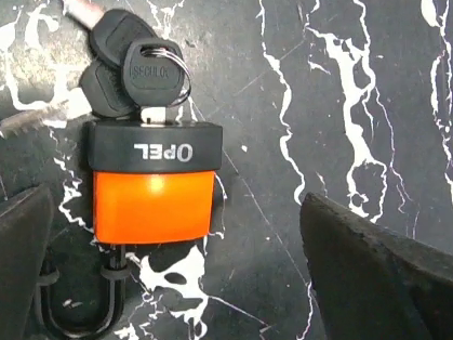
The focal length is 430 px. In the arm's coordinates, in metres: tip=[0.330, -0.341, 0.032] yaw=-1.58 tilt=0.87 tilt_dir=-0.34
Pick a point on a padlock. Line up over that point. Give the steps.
Padlock: at (154, 170)
Going straight down, the gripper lands at: (172, 200)
Offset right in the picture ≈ -0.009 m
Offset up in the picture ≈ 0.012 m
Picture right, in the arm's axes = (cos(yaw), sin(yaw)) = (cos(-1.58), sin(-1.58)) = (-0.009, -1.000)
Picture up, in the arm's axes = (-sin(yaw), cos(yaw)) = (1.000, -0.009)
Move = offset right · picture right + offset up · picture up = -0.009 · (-0.009, -1.000) + 0.012 · (1.000, -0.009) = (0.012, 0.009) m
Target = tip + move = (0.330, -0.341) + (0.012, 0.009) = (0.342, -0.332) m
Distance to move = √(0.012² + 0.009²) = 0.015 m
Lined up to begin with (within 0.02 m)? 0.015 < 0.02, so yes
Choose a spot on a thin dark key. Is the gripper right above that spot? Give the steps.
Thin dark key: at (101, 95)
Going straight down, the gripper lands at: (172, 200)
Offset right in the picture ≈ -0.021 m
Offset up in the picture ≈ 0.037 m
Picture right, in the arm's axes = (cos(yaw), sin(yaw)) = (cos(-1.58), sin(-1.58)) = (-0.009, -1.000)
Picture up, in the arm's axes = (-sin(yaw), cos(yaw)) = (1.000, -0.009)
Move = offset right · picture right + offset up · picture up = -0.021 · (-0.009, -1.000) + 0.037 · (1.000, -0.009) = (0.037, 0.021) m
Target = tip + move = (0.330, -0.341) + (0.037, 0.021) = (0.367, -0.320) m
Distance to move = √(0.037² + 0.021²) = 0.043 m
Lined up (within 0.02 m)? 0.043 ≥ 0.02, so no
